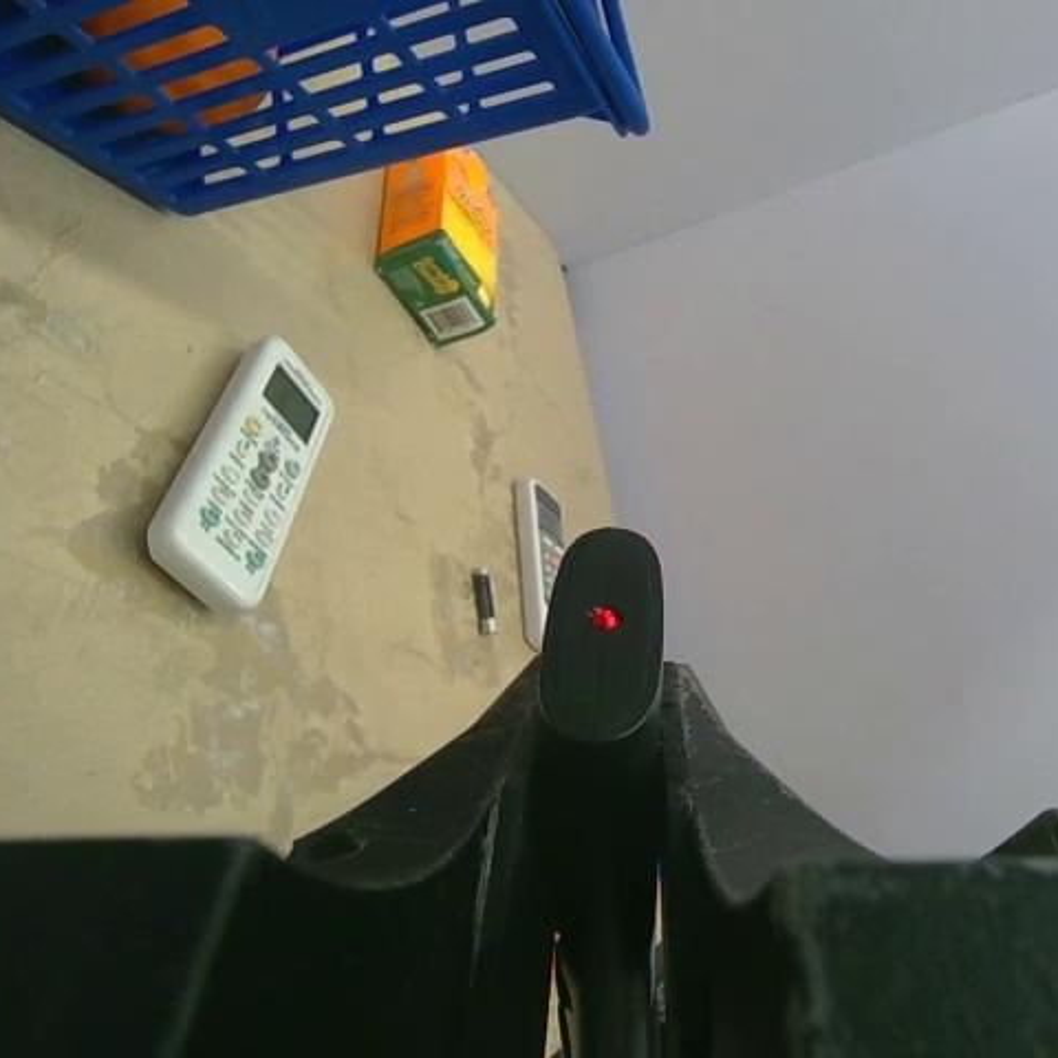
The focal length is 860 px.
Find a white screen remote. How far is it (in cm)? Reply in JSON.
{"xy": [221, 523], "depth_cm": 31.8}
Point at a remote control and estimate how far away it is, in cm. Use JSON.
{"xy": [536, 505], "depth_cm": 64.2}
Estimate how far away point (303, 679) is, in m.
0.37
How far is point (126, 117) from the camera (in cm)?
30.4
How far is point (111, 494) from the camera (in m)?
0.30
